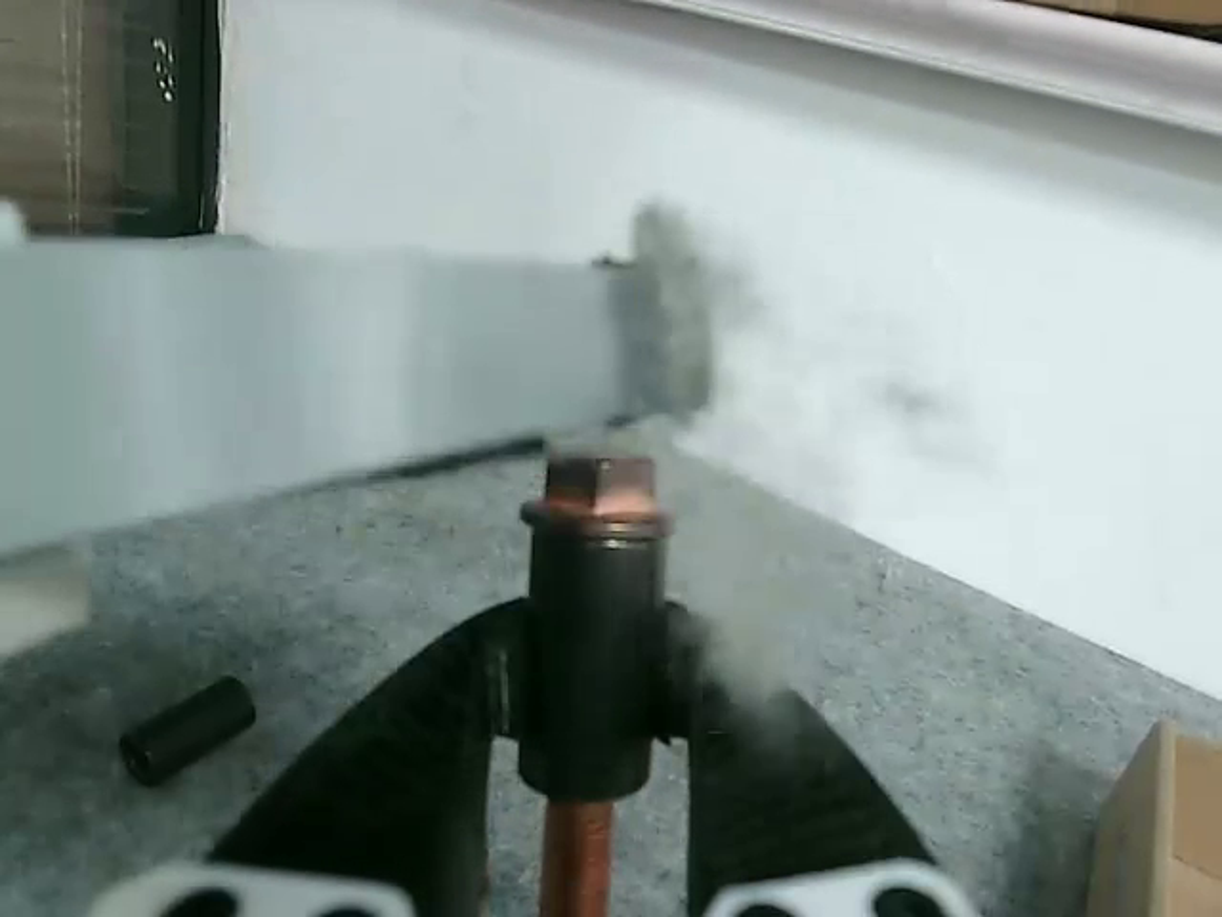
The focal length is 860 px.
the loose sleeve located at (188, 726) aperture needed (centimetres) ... 1.7
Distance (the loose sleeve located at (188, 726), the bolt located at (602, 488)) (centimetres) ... 20.8
